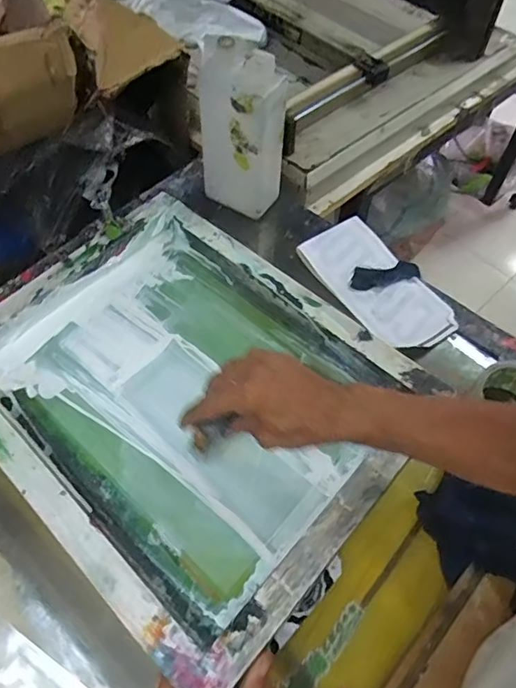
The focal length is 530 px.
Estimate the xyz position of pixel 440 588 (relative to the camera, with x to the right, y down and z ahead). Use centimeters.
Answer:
(18.3, 24.6, 53.5)

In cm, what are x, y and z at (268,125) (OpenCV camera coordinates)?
(1.3, -26.4, 64.3)

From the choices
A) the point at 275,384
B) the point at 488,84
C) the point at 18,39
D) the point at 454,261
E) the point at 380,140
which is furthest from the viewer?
the point at 454,261

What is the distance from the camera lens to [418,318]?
67.2cm

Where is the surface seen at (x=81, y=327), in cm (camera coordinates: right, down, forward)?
(-21.3, -1.9, 64.1)

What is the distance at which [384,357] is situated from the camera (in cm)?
56.2

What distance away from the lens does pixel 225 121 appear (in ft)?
2.15

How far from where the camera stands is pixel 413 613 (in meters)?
0.53

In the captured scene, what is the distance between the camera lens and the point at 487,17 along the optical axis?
3.195 feet

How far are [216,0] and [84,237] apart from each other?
54.8cm

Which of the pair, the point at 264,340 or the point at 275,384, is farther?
the point at 264,340

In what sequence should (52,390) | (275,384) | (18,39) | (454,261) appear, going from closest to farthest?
1. (275,384)
2. (18,39)
3. (52,390)
4. (454,261)

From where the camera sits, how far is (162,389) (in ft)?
1.94

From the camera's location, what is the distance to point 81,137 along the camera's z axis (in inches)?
31.11

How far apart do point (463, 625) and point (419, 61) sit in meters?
0.92

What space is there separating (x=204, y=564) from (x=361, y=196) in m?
0.68

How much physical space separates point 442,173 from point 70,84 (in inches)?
48.75

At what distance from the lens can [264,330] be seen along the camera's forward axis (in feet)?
2.08

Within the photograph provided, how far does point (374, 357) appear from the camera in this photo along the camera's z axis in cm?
56.2

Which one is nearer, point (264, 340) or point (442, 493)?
point (442, 493)

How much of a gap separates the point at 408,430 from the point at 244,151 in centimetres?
41.9

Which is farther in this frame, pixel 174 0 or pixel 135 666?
pixel 174 0

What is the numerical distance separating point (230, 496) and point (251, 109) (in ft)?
1.41
